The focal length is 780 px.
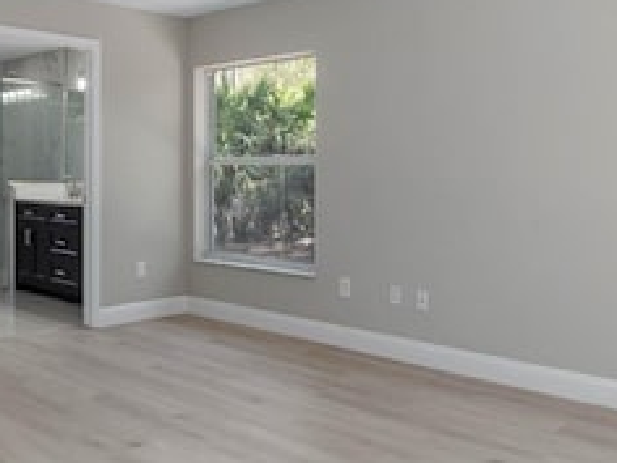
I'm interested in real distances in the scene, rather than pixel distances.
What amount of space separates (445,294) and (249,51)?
2.26 meters

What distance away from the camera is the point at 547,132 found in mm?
4009

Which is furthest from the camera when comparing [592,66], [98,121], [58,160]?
[58,160]

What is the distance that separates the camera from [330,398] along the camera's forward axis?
3915 millimetres

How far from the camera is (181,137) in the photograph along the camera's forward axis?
5.98 metres

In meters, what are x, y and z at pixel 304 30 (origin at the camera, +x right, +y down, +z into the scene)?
(-0.04, -1.35, 5.12)

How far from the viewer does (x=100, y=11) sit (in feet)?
17.5

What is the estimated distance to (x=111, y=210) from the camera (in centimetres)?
553

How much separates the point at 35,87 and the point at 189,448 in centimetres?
530

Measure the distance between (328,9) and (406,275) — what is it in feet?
5.86

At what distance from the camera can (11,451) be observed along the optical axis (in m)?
3.11

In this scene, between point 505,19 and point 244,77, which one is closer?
point 505,19

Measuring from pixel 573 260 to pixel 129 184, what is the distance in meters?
3.17

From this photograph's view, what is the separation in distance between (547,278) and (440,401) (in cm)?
84

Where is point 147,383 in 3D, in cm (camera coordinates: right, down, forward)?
(-86, 80, 413)

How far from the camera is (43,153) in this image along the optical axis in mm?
7604

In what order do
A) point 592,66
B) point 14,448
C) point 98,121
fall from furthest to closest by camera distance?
point 98,121 > point 592,66 > point 14,448

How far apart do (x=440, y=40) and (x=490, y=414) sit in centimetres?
206

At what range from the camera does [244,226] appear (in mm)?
5858

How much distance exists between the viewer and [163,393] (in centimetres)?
394

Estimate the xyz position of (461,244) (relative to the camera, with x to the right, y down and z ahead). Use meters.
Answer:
(0.84, 0.06, 4.40)

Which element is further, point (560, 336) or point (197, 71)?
point (197, 71)

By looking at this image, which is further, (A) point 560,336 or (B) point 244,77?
(B) point 244,77
